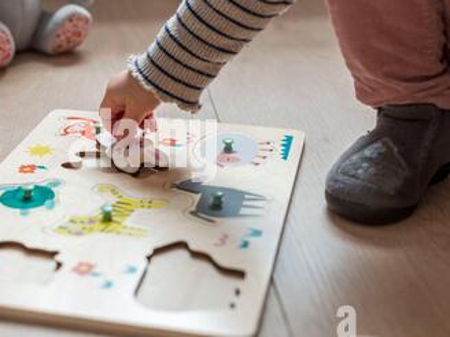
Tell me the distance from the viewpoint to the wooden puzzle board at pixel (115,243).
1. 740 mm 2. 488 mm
1
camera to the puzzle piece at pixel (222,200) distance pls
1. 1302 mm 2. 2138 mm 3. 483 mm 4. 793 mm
4
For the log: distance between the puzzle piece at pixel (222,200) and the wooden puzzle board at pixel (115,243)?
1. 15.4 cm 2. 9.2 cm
2
